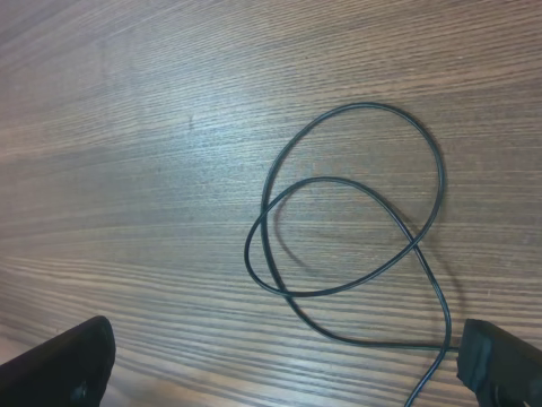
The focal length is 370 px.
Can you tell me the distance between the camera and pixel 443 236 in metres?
0.233

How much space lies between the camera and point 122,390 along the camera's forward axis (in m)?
0.402

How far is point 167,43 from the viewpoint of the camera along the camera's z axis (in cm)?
32.7

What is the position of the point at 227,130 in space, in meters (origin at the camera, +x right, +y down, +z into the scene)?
(-0.035, -0.060, 0.305)

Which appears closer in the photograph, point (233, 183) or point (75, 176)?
point (233, 183)

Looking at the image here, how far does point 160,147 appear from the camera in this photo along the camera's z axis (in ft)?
1.121

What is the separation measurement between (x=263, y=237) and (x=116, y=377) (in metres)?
0.250

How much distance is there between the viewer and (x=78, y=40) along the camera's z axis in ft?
1.252

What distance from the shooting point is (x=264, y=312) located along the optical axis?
30.5cm

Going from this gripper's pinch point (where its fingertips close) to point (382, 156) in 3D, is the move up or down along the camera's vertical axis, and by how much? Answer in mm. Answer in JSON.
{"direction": "up", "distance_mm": 67}

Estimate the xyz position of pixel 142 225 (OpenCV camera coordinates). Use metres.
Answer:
(-0.123, 0.021, 0.362)

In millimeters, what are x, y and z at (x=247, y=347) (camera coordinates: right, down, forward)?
(-19, 124, 316)

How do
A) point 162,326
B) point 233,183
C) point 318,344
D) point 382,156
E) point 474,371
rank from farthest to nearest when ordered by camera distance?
point 162,326 → point 233,183 → point 318,344 → point 382,156 → point 474,371

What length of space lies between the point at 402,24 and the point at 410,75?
3.4 centimetres

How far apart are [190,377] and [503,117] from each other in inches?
13.29

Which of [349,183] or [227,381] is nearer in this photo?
[349,183]

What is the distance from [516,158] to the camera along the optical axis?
209 millimetres

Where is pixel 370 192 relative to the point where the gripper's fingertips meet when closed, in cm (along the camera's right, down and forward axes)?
(6.4, -4.2, 15.6)

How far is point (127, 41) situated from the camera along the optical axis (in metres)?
0.350

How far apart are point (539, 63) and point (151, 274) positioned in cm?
34.8

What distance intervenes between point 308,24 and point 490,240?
0.193 metres

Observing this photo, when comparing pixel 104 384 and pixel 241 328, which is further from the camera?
pixel 241 328

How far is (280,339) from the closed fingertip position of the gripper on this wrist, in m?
0.219

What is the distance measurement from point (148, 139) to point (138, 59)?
0.245 feet

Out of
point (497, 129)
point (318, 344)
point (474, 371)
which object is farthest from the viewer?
point (318, 344)

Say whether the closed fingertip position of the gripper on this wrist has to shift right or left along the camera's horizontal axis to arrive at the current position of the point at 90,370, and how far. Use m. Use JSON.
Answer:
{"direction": "left", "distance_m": 0.046}

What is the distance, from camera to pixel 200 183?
1.062 ft
